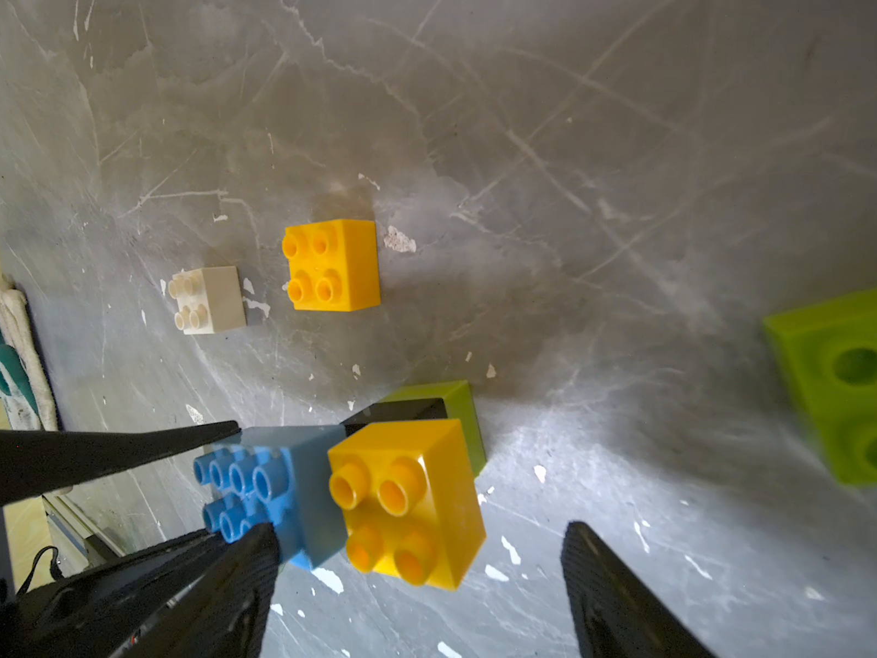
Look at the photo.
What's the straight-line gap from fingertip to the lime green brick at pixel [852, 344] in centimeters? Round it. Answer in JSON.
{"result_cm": 10}
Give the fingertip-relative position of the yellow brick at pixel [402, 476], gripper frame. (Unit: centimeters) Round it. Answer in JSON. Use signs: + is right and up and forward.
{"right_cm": 0, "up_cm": 2, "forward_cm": 0}
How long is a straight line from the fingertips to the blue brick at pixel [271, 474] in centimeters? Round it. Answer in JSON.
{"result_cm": 4}
